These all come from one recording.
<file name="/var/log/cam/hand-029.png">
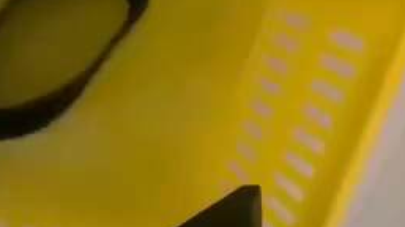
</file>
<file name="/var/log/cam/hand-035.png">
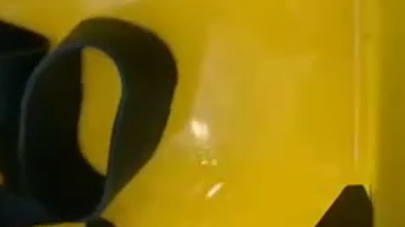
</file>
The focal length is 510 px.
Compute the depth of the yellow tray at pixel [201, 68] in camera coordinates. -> 18.2 cm.
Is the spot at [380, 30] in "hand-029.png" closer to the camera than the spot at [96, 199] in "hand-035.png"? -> Yes.
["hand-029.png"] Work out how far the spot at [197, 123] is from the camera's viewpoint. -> 18.3 cm.
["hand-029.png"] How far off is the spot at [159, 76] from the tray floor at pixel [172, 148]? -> 2.6 cm.
